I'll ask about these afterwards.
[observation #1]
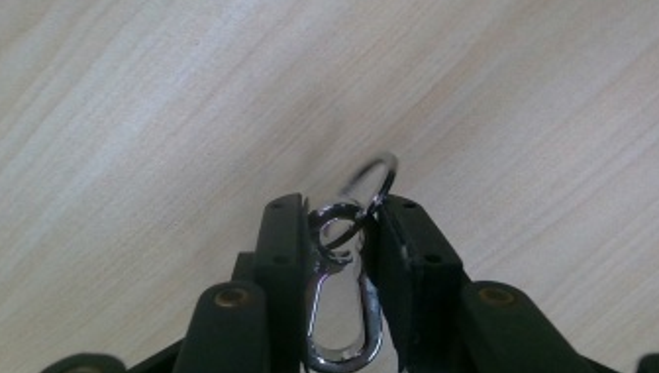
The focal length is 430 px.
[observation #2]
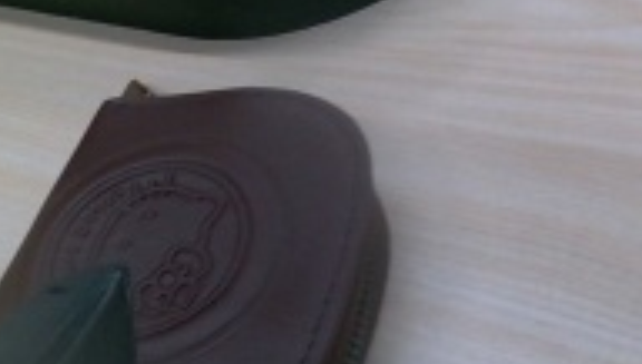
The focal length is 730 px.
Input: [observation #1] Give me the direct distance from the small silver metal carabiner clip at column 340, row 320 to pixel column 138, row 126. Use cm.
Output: I'd say 9.2 centimeters.
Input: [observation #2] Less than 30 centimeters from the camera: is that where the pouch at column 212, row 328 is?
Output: yes
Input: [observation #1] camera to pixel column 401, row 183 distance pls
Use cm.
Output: 14.3 centimeters.
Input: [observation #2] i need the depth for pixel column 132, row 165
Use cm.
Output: Roughly 17.9 centimeters from the viewpoint.
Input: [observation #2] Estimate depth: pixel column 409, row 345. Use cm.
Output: Roughly 15.9 centimeters.
